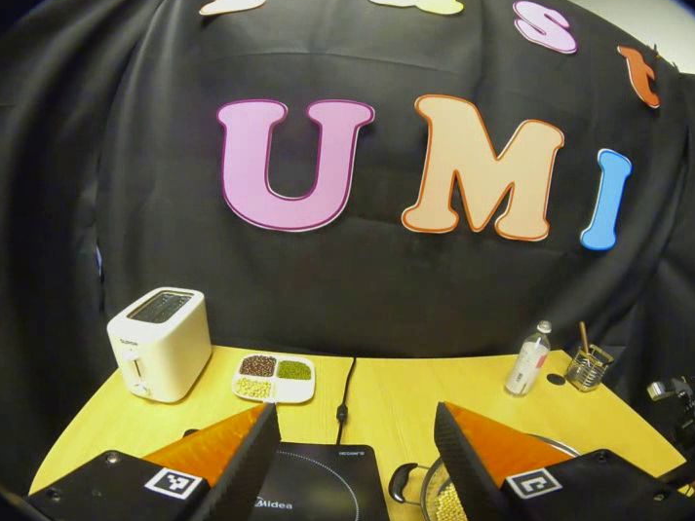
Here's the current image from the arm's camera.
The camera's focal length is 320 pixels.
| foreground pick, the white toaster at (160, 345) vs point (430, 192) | the white toaster at (160, 345) |
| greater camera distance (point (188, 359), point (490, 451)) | point (188, 359) |
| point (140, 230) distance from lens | 566 mm |
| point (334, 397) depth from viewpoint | 495 mm |
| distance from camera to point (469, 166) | 529 mm |
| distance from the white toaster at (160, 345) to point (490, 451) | 447 mm |
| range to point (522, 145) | 517 mm |
